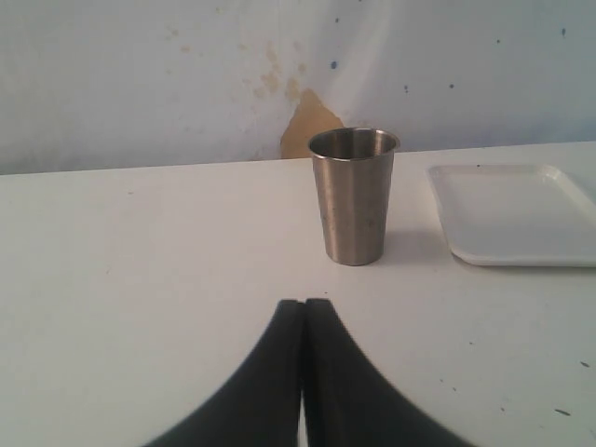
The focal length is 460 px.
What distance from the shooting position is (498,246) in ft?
1.594

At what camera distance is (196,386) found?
1.140 feet

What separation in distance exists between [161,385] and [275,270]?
161mm

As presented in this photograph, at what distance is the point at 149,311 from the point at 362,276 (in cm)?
20.5

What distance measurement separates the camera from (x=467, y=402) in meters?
0.320

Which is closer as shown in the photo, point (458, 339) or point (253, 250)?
point (458, 339)

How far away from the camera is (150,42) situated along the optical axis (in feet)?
2.293

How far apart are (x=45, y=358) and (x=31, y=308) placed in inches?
3.14

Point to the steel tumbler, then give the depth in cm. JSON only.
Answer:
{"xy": [353, 196], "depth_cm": 42.3}

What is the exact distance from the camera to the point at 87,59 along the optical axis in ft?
2.332

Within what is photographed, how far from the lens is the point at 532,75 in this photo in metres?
0.718

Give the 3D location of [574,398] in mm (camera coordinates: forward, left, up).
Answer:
(319, -192, -135)

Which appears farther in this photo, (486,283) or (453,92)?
(453,92)

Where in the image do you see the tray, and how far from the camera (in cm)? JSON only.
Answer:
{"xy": [507, 216], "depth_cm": 53.9}

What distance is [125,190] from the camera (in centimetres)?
67.0

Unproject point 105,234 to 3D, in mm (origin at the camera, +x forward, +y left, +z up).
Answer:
(559, 231, -38)

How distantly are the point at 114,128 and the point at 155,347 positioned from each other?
488 mm

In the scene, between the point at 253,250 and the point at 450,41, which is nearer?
the point at 253,250

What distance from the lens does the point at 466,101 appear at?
2.428ft
